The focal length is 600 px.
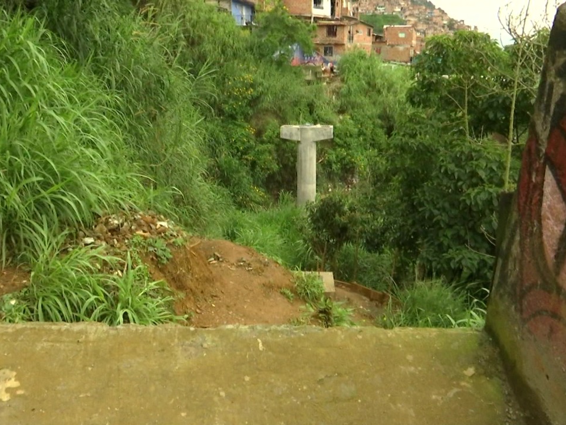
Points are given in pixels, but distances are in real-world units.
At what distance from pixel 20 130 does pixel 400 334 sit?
2.59 m

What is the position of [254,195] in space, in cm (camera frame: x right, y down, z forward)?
(-67, -40, 1425)

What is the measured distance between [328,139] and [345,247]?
23.9 feet

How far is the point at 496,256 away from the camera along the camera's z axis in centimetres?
202

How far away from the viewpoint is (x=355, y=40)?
92.1 feet

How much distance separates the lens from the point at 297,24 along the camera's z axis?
57.5ft

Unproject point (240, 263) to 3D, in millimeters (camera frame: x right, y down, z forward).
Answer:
(-380, 461, 5408)

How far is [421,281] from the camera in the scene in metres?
6.18

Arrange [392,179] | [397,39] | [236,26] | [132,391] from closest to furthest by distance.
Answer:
[132,391] < [392,179] < [236,26] < [397,39]

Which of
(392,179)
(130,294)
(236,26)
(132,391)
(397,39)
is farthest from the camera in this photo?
(397,39)

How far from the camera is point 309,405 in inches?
70.7

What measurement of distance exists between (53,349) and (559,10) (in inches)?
74.3

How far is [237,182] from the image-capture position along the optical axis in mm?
13984

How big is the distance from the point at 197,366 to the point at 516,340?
40.0 inches

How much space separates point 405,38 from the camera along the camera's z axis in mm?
30811

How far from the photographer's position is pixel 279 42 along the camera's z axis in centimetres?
1711

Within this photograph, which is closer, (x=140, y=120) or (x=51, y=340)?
(x=51, y=340)

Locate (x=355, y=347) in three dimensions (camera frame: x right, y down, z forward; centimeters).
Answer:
(25, 46, 206)

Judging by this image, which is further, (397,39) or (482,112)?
(397,39)

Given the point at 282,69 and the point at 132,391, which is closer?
the point at 132,391

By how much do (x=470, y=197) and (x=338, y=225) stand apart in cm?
293

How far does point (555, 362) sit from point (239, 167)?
1282 centimetres

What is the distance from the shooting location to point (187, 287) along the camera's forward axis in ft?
12.9
